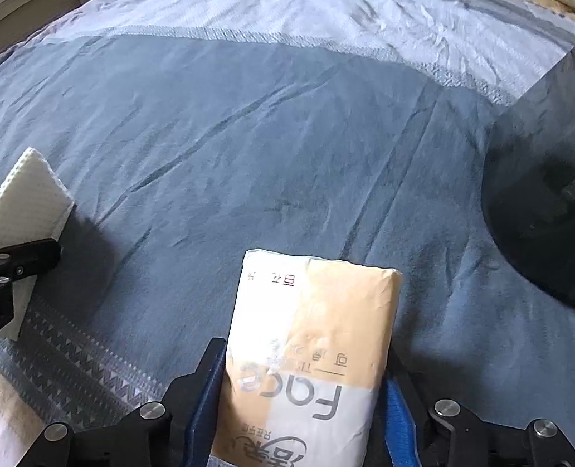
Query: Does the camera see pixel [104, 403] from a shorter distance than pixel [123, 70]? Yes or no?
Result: yes
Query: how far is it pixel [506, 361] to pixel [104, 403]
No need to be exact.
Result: 7 inches
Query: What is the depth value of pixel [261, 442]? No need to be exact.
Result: 3 inches
